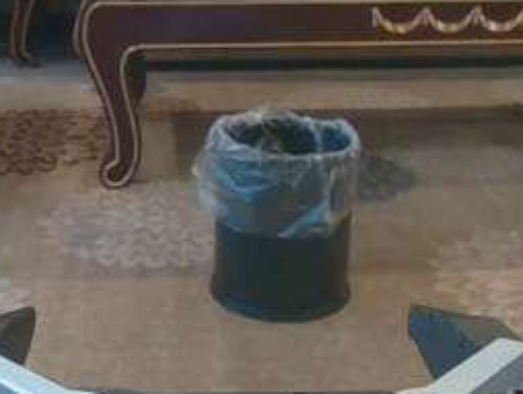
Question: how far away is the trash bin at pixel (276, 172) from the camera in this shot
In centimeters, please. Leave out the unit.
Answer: 117.6

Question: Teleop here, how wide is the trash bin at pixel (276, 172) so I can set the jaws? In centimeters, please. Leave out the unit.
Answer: 20.5

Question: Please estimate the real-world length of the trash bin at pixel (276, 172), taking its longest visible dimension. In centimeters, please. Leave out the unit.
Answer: 33.6

